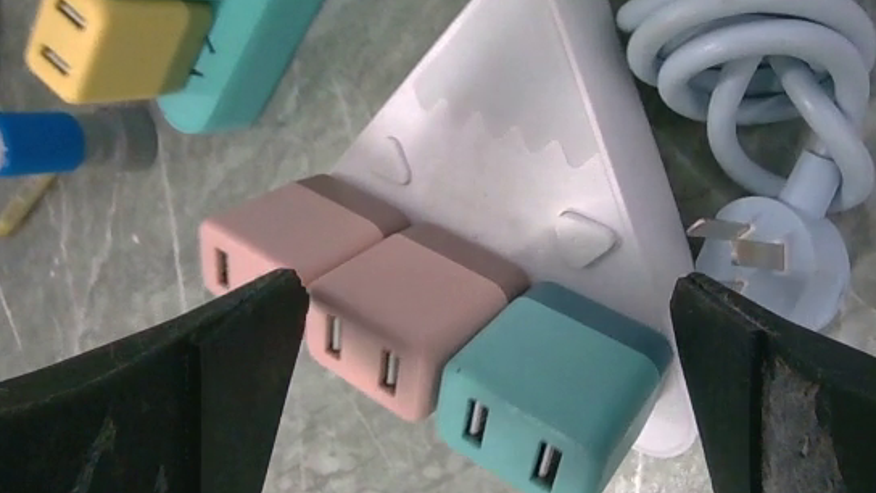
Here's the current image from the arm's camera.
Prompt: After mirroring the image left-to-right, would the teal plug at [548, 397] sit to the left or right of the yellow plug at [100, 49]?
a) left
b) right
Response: a)

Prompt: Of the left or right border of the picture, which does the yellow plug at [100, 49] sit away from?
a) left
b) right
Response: b)

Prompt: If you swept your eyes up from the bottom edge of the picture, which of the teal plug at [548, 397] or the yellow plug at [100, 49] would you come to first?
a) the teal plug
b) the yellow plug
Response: a)

